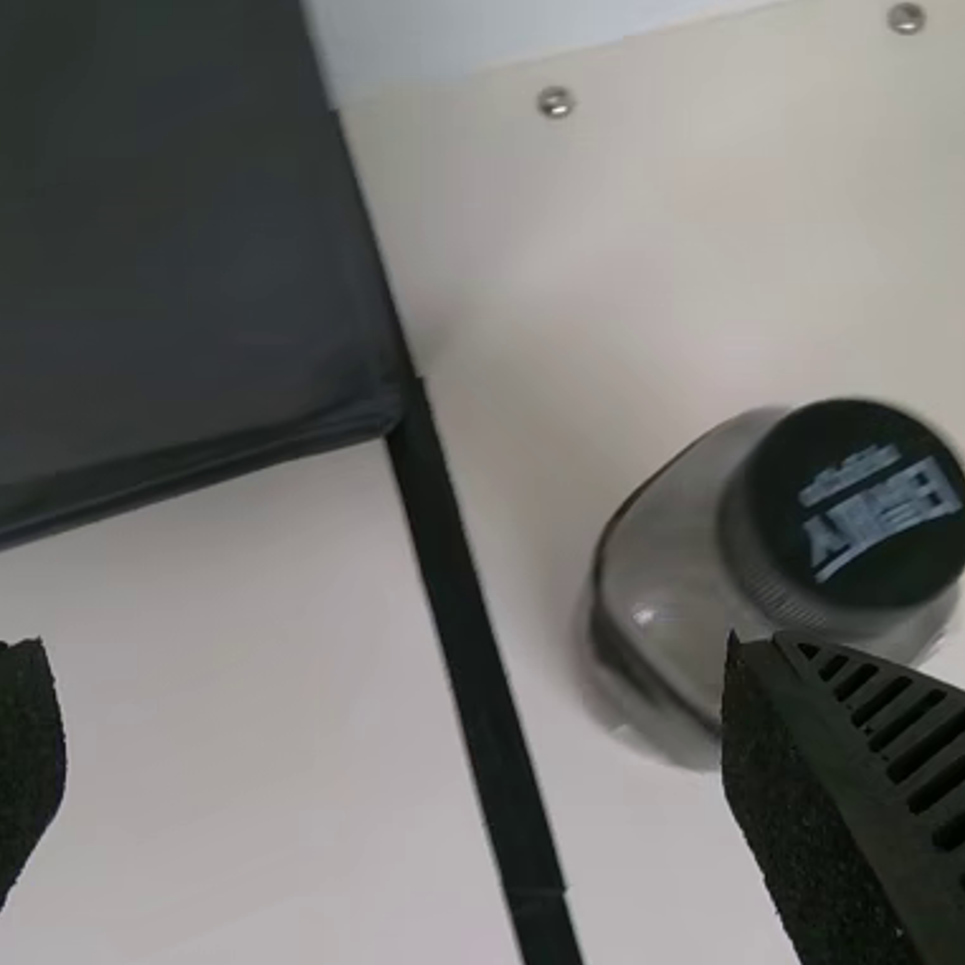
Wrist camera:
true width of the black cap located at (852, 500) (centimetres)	4
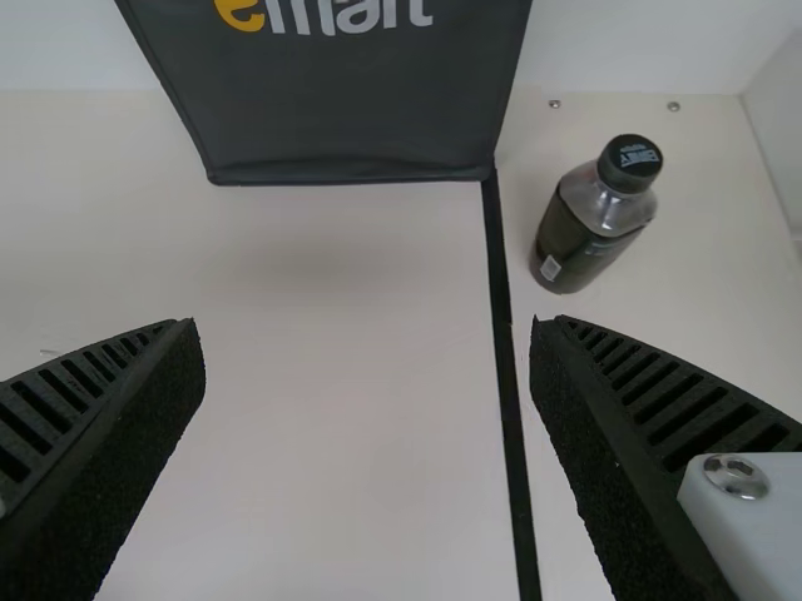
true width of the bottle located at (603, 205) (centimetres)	7
